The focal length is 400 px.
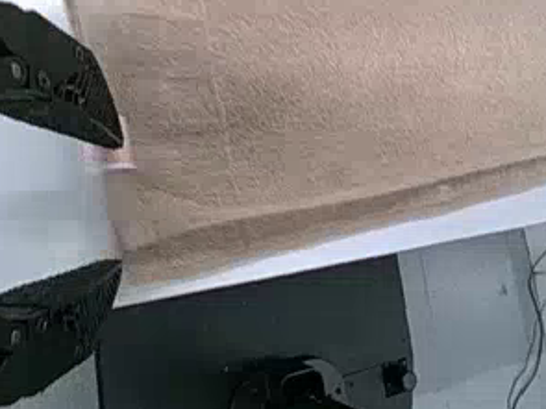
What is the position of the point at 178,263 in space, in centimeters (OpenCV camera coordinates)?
(-5.1, 3.2, 21.4)

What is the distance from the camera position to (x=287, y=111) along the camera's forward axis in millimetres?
250

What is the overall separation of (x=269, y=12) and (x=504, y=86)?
21.6 cm

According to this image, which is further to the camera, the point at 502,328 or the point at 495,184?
the point at 502,328

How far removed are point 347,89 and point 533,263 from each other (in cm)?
157.6

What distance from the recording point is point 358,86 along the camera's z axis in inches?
10.79

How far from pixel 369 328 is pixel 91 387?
0.665 m

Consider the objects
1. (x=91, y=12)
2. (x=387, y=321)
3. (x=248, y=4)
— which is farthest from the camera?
(x=387, y=321)

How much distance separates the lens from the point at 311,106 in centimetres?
25.7

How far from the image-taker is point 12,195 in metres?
0.187

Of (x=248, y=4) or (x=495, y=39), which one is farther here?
(x=495, y=39)

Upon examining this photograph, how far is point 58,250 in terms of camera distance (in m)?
0.192

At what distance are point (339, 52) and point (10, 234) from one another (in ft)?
0.736

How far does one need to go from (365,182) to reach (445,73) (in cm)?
12.3

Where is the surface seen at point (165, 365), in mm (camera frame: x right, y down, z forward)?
(-169, 253, 624)

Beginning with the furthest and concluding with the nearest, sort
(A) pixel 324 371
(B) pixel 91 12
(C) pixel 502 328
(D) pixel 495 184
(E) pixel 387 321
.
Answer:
(C) pixel 502 328
(E) pixel 387 321
(A) pixel 324 371
(D) pixel 495 184
(B) pixel 91 12

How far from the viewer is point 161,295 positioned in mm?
211

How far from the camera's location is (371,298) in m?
0.795

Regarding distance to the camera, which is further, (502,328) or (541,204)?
(502,328)

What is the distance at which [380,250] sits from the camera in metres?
0.273

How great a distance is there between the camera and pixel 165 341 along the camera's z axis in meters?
0.630

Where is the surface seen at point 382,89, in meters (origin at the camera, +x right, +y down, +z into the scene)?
(0.077, -0.081, 0.283)

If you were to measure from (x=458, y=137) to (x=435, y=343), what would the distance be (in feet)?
3.847
